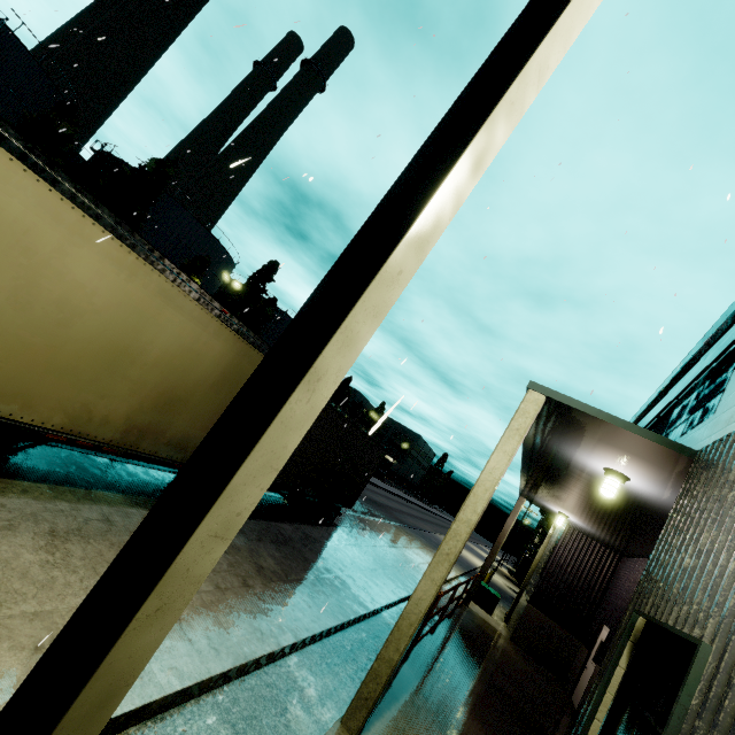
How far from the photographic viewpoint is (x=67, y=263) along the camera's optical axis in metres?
4.24

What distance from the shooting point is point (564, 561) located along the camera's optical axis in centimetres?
1438

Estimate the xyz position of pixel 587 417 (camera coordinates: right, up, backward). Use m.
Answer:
(3.01, -0.68, -5.03)

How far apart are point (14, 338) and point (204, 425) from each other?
3223 mm

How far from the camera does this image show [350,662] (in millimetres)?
6582

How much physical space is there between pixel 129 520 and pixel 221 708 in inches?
123

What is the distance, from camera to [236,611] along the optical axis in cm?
546

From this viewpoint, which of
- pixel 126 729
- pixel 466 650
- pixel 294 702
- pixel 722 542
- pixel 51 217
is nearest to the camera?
pixel 722 542

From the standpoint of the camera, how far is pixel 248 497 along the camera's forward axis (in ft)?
3.53

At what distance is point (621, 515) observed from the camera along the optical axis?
848 centimetres

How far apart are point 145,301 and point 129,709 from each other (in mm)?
4456

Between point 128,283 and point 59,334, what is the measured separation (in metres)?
1.00

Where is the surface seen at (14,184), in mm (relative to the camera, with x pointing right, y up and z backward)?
(-3502, 1817, -3645)

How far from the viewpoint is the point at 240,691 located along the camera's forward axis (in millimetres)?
4484

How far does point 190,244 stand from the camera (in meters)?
41.0

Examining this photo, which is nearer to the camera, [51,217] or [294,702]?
[51,217]

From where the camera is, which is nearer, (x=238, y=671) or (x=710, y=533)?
(x=710, y=533)

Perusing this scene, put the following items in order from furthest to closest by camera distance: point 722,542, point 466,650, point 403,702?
point 466,650 > point 403,702 > point 722,542

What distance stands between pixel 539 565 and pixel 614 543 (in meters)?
6.76

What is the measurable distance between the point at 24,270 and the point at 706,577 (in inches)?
271

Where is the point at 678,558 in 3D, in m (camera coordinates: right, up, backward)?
(2.85, -1.76, -3.38)

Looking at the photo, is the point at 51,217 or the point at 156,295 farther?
the point at 156,295

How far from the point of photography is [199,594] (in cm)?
530
